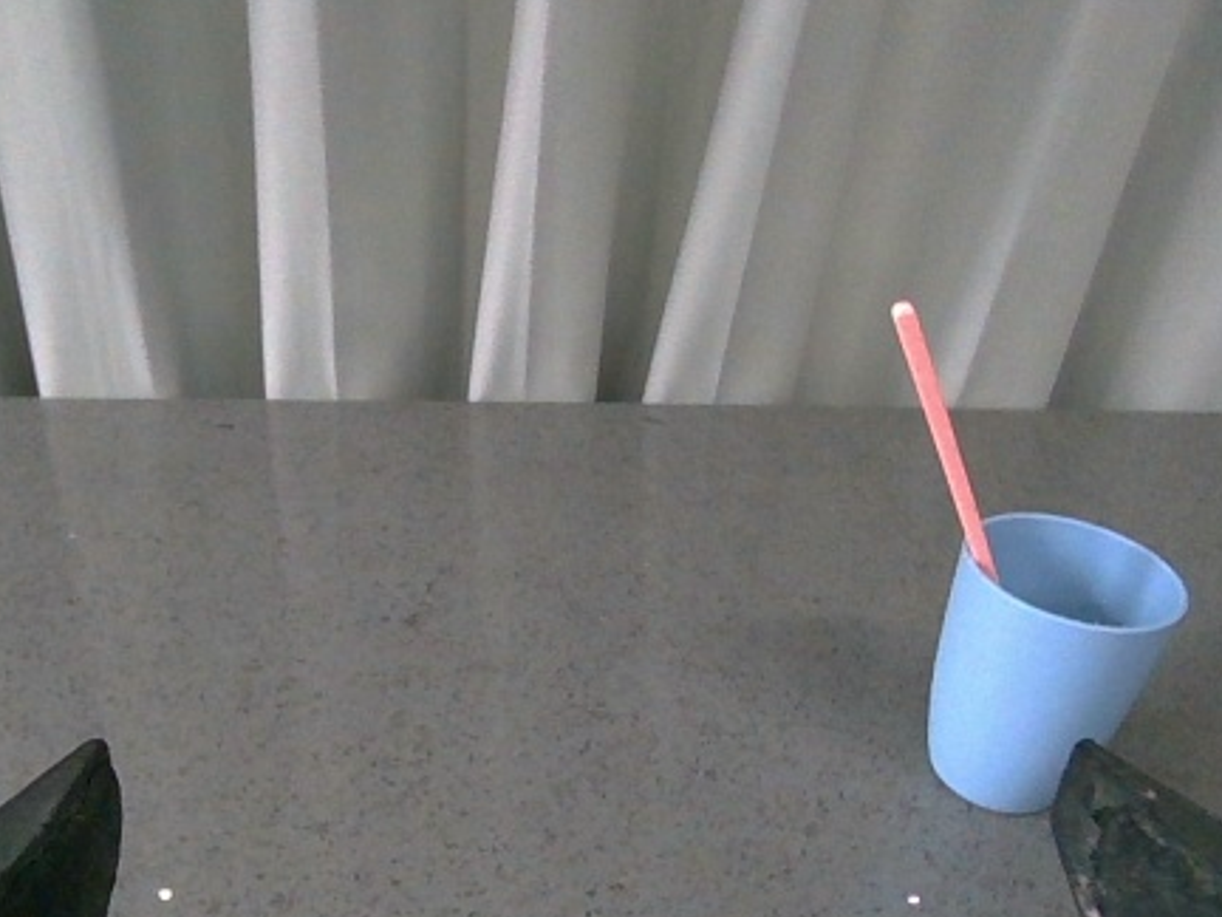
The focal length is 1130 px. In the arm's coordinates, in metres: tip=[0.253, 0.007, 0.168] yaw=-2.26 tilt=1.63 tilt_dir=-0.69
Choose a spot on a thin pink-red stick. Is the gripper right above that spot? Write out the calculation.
Thin pink-red stick: at (906, 318)
Going straight down, the gripper lands: below the image
Gap right in the image ≈ 0.130 m
Gap up in the image ≈ 0.262 m
Image right, in the arm's axes = (cos(yaw), sin(yaw)) = (cos(-2.26), sin(-2.26)) = (-0.636, -0.772)
Image up, in the arm's axes = (-sin(yaw), cos(yaw)) = (0.772, -0.636)
Move = gap right * image right + gap up * image up = 0.130 * (-0.636, -0.772) + 0.262 * (0.772, -0.636) = (0.120, -0.267) m
Target = tip + move = (0.253, 0.007) + (0.120, -0.267) = (0.373, -0.260) m
Distance to move = sqrt(0.120^2 + (-0.267)^2) = 0.293 m
Lined up (within 0.02 m)? 0.293 >= 0.02, so no
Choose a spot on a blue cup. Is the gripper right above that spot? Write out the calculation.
Blue cup: at (1045, 658)
Going straight down, the gripper lands: below the image
Gap right in the image ≈ 0.199 m
Gap up in the image ≈ 0.249 m
Image right, in the arm's axes = (cos(yaw), sin(yaw)) = (cos(-2.26), sin(-2.26)) = (-0.636, -0.772)
Image up, in the arm's axes = (-sin(yaw), cos(yaw)) = (0.772, -0.636)
Move = gap right * image right + gap up * image up = 0.199 * (-0.636, -0.772) + 0.249 * (0.772, -0.636) = (0.066, -0.312) m
Target = tip + move = (0.253, 0.007) + (0.066, -0.312) = (0.319, -0.305) m
Distance to move = sqrt(0.066^2 + (-0.312)^2) = 0.319 m
Lined up (within 0.02 m)? 0.319 >= 0.02, so no
